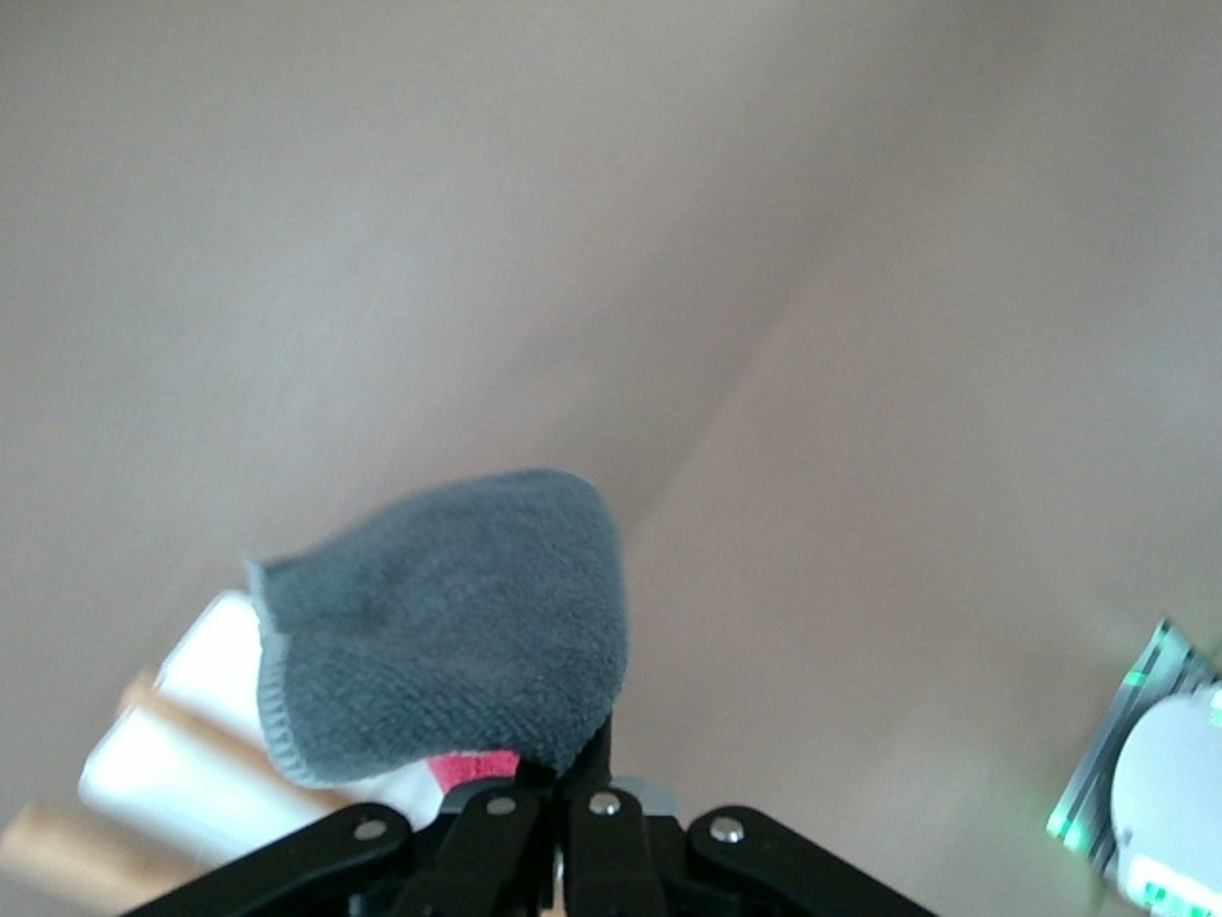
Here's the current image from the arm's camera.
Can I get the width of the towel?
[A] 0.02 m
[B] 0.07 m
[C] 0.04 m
B
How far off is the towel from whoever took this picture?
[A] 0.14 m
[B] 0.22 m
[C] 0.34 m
A
